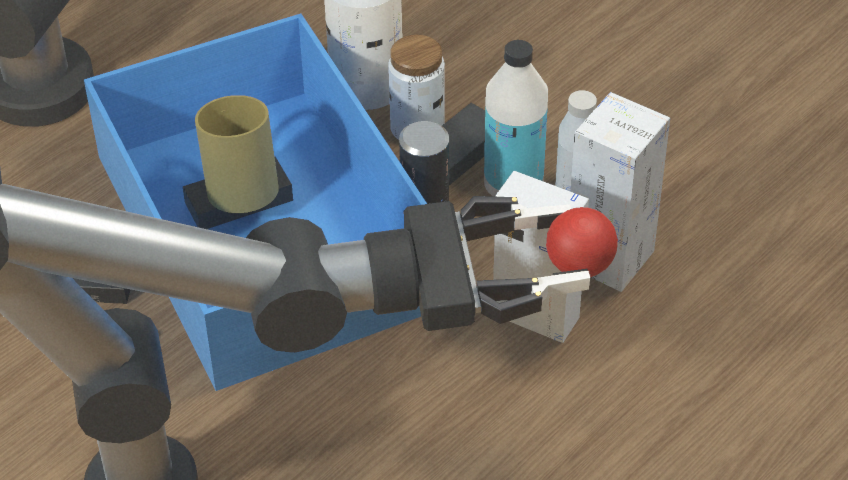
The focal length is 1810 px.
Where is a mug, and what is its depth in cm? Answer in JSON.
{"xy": [237, 153], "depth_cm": 191.6}
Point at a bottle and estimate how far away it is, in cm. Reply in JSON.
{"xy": [515, 119], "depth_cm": 193.8}
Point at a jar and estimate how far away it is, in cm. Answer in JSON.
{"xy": [416, 82], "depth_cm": 201.7}
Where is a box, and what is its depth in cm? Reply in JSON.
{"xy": [622, 178], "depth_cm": 182.1}
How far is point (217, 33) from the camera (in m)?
2.235
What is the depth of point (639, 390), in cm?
184.7
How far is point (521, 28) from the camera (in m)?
2.236
